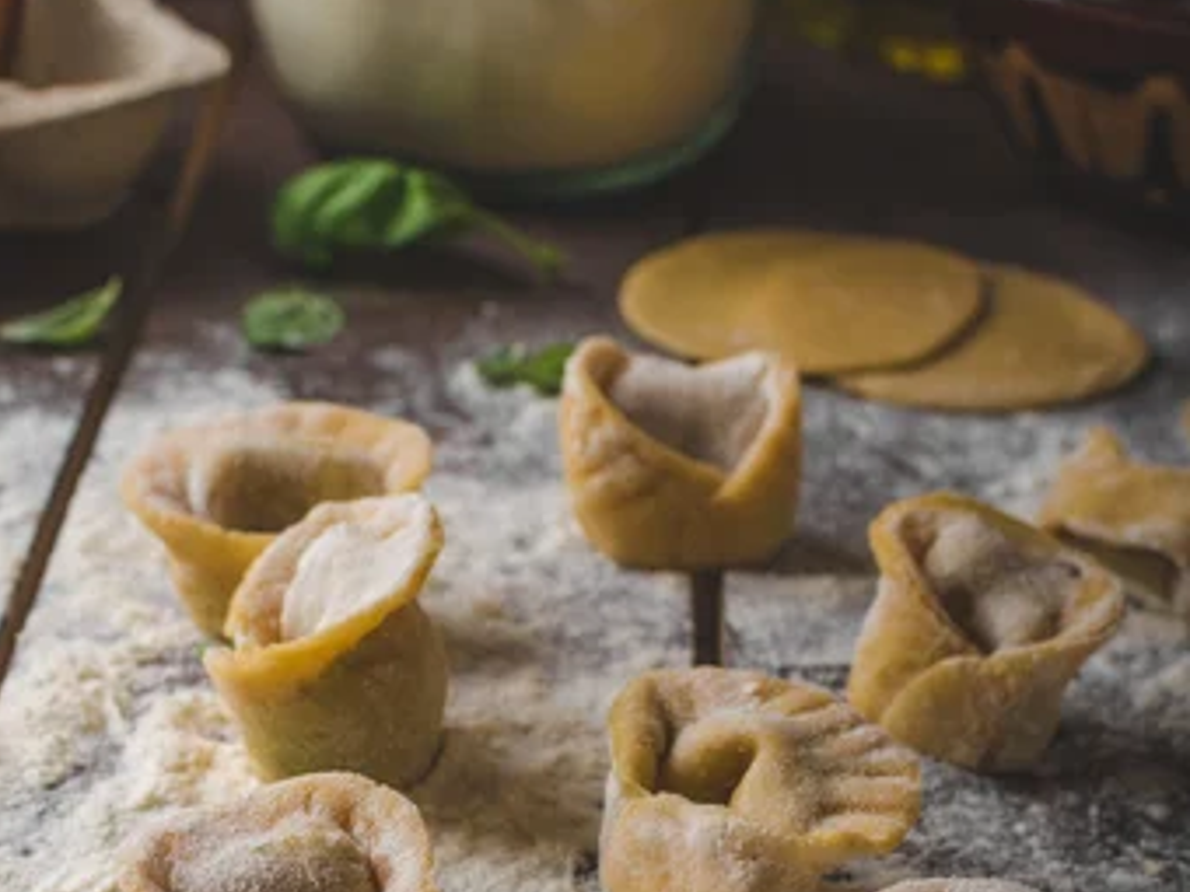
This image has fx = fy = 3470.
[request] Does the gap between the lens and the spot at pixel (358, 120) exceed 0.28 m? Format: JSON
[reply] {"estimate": true}
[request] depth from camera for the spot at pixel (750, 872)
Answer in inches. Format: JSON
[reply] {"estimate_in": 17.8}
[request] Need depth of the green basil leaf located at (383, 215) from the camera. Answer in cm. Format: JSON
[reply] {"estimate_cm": 64.7}
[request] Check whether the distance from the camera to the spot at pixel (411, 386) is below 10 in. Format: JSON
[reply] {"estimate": false}
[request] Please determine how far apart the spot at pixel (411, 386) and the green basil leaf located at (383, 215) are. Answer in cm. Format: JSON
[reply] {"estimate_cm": 5.6}
